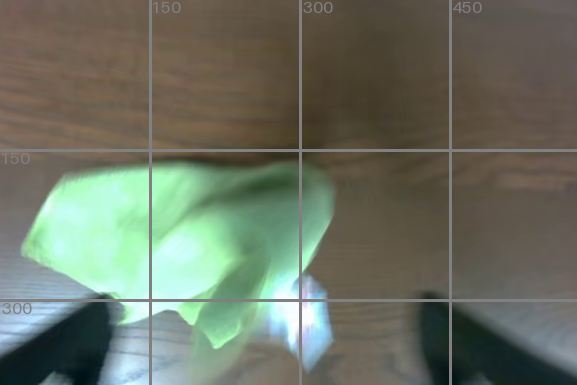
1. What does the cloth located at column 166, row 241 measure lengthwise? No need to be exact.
0.27m
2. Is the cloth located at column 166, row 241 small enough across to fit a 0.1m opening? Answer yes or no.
no
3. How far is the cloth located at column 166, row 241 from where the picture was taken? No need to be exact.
0.31m
